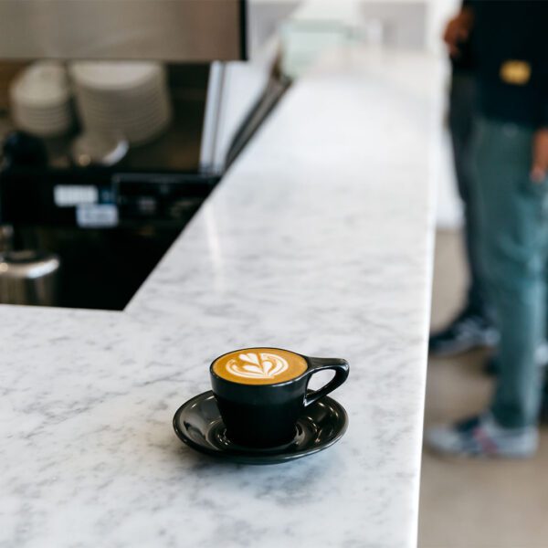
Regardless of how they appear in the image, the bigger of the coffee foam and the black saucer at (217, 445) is the black saucer.
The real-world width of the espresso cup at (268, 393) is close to 0.3 ft.
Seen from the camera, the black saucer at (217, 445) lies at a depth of 4.1 ft.
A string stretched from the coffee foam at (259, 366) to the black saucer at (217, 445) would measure 0.3 ft.
